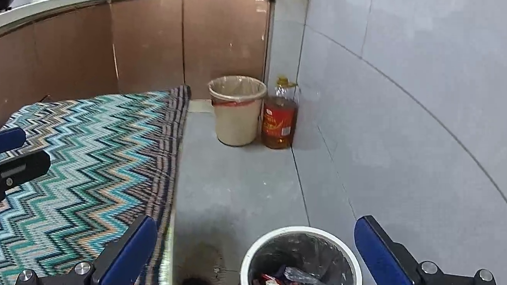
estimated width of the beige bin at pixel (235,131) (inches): 8.3
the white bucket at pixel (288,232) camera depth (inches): 19.6
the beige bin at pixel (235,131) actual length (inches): 14.1
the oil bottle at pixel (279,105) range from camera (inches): 42.1
